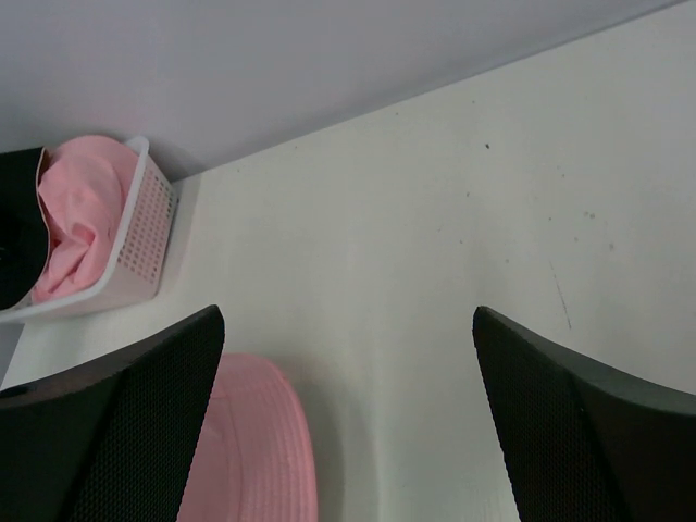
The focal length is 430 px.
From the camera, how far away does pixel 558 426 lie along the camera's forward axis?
8.9 centimetres

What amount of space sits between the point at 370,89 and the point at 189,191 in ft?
1.12

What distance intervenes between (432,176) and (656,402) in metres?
0.44

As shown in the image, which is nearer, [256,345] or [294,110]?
[256,345]

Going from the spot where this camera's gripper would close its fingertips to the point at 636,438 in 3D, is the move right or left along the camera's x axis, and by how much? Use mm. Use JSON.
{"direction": "right", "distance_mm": 44}

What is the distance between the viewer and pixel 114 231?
0.55 meters

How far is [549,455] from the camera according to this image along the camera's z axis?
0.09 metres

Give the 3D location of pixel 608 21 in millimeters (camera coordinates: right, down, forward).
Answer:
(290, -276, 477)

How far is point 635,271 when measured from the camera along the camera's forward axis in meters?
0.35

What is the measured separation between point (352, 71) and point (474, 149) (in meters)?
0.19

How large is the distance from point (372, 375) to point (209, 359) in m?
0.31

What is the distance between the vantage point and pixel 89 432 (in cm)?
7.4

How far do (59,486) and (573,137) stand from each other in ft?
1.59

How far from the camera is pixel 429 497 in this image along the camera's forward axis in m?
0.35

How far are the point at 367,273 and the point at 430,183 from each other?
0.13m

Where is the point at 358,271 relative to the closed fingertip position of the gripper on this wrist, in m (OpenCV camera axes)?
(0.007, -0.009, 0.334)

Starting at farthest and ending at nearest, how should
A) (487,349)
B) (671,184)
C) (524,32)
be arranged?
(524,32), (671,184), (487,349)

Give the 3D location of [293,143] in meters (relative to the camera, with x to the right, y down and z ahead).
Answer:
(-0.090, -0.181, 0.636)

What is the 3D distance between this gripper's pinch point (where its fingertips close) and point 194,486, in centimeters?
21.4

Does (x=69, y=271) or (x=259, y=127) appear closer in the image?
(x=69, y=271)

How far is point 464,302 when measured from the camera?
0.41 meters

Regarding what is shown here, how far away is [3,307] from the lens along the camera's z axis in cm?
63.8

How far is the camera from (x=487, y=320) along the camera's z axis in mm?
135

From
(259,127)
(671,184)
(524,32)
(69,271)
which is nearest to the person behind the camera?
(671,184)

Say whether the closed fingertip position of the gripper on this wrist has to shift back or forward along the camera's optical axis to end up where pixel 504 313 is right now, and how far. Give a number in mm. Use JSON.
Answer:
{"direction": "forward", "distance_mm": 241}

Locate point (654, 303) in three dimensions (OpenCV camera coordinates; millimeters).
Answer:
(242, 32, 338)

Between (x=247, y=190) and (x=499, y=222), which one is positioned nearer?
(x=499, y=222)
